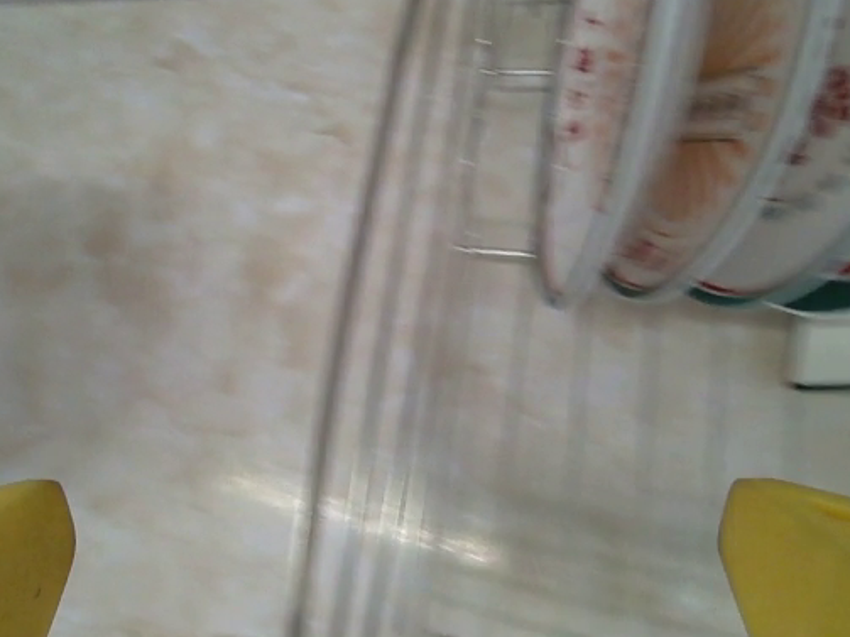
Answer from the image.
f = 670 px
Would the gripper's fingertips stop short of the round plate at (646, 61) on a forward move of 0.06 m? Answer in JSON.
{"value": true}
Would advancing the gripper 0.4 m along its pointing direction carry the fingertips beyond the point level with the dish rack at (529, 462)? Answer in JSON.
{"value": true}
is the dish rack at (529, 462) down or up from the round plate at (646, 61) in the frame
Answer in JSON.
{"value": "down"}
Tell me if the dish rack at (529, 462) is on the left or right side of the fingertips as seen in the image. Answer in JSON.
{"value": "right"}
